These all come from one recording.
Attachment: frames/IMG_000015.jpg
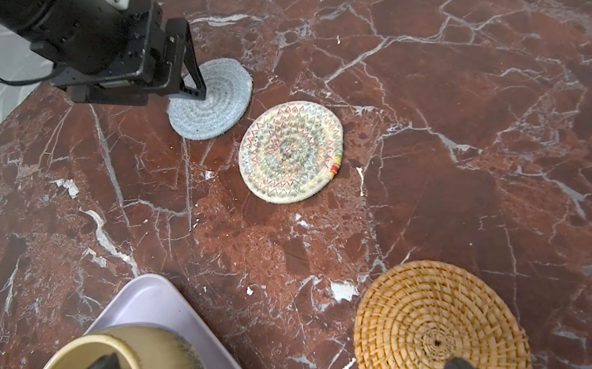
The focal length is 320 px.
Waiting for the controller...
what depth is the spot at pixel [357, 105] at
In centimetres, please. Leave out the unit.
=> 32.5
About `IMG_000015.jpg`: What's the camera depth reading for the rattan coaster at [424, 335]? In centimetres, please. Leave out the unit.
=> 22.8
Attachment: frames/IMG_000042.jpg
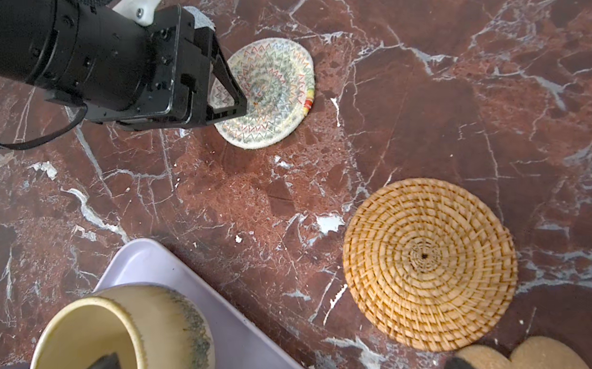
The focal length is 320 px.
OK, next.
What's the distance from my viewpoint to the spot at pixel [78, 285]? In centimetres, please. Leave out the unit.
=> 30.5
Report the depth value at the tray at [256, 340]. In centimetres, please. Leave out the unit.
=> 24.0
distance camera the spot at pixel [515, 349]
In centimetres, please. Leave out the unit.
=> 19.8
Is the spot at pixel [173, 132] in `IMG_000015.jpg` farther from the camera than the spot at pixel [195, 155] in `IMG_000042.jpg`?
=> Yes
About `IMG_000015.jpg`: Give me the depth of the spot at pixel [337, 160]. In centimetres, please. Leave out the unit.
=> 29.7
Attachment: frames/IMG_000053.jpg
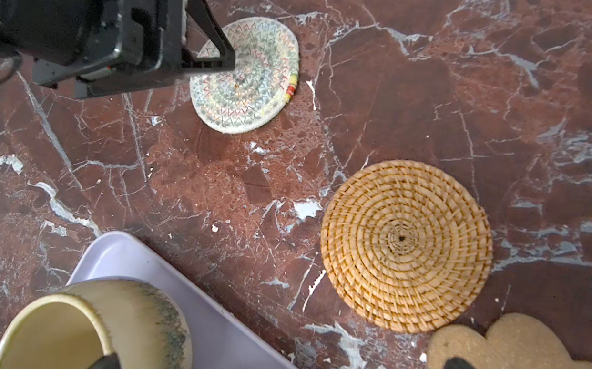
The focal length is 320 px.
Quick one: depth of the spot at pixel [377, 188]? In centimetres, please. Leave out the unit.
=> 23.4
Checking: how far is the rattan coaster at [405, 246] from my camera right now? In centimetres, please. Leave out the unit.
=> 22.3
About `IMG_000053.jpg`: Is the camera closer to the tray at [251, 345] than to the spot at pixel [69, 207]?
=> Yes
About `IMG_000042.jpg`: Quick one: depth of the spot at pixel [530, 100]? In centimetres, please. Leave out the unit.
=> 24.0
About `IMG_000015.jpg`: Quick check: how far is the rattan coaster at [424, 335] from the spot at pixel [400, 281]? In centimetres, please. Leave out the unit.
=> 3.6
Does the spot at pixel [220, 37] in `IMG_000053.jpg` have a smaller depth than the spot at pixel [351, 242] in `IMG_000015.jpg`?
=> Yes
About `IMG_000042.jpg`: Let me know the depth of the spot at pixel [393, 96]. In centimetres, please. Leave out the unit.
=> 26.8
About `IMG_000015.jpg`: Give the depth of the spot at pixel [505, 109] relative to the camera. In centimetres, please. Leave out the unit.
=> 28.8
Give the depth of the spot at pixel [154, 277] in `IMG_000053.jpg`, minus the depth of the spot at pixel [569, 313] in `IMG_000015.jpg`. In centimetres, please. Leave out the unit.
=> 4.1
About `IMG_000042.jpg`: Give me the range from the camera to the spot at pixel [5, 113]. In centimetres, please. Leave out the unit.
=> 41.9
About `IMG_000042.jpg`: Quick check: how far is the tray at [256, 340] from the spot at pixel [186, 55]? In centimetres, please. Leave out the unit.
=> 19.5
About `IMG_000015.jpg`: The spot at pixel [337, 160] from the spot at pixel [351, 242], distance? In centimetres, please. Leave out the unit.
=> 7.2
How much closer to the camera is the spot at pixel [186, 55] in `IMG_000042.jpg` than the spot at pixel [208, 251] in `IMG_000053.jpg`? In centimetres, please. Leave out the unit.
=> 5.8
